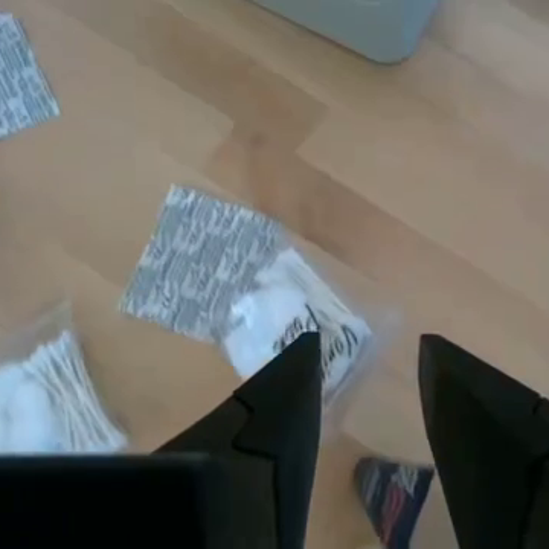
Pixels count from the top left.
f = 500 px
How far does the bandage packet at (227, 284) sit from the gripper fingertips? In cm, please. Answer in JSON. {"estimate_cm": 22.9}
